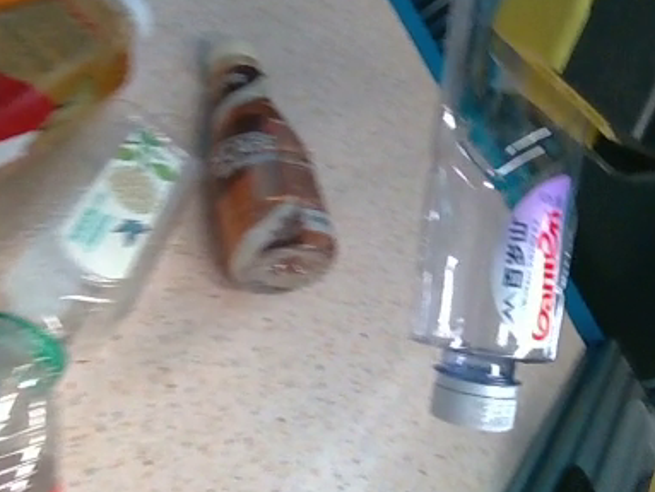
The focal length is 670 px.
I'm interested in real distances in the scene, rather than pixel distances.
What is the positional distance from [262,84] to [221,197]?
84 mm

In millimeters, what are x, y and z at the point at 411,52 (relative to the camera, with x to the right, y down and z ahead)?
(82, -190, 649)

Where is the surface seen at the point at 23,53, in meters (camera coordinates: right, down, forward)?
(-0.121, -0.076, 0.258)

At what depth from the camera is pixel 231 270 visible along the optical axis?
0.349 metres

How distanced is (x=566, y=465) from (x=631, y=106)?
0.398m

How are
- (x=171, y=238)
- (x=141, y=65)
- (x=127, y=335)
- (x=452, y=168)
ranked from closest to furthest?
(x=452, y=168), (x=127, y=335), (x=171, y=238), (x=141, y=65)

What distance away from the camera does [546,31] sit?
0.230m

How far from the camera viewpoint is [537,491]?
1.634ft

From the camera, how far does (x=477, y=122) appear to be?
0.253 meters

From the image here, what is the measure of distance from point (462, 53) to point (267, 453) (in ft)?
0.717

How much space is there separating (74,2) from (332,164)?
23.3 centimetres

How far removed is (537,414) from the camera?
0.549 meters

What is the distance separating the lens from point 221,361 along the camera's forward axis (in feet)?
1.143

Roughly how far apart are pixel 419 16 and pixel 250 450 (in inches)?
20.94

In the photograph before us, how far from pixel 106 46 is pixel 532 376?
433 millimetres

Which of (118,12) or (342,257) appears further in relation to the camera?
(342,257)

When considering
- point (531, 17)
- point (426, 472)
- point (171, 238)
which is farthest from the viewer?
point (426, 472)

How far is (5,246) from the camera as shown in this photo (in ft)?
0.949

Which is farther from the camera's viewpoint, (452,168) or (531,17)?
(452,168)

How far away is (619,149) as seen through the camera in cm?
27.3

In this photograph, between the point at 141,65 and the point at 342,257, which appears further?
the point at 342,257

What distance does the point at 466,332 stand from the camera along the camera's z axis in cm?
25.2

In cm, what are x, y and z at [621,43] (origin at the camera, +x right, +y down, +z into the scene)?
(9.7, -6.7, 22.0)
